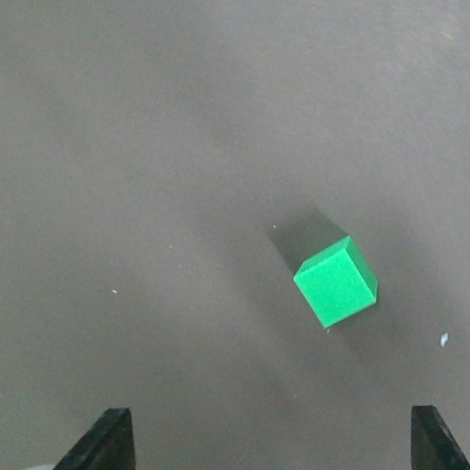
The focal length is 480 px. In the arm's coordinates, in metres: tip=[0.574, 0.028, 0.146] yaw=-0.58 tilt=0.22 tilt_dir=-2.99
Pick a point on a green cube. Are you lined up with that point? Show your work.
Green cube: pixel (337, 280)
Where the gripper would land: (318, 320)
Offset right in the image ≈ 0.011 m
Offset up in the image ≈ 0.024 m
Image right, in the arm's axes = (cos(yaw), sin(yaw)) = (cos(-0.58), sin(-0.58)) = (0.836, -0.548)
Image up, in the arm's axes = (-sin(yaw), cos(yaw)) = (0.548, 0.836)
Move = offset right × image right + offset up × image up = 0.011 × (0.836, -0.548) + 0.024 × (0.548, 0.836) = (0.022, 0.014) m
Target = tip + move = (0.574, 0.028) + (0.022, 0.014) = (0.596, 0.042) m
Distance to move = √(0.022² + 0.014²) = 0.026 m
Lined up (within 0.02 m)? 0.026 ≥ 0.02, so no
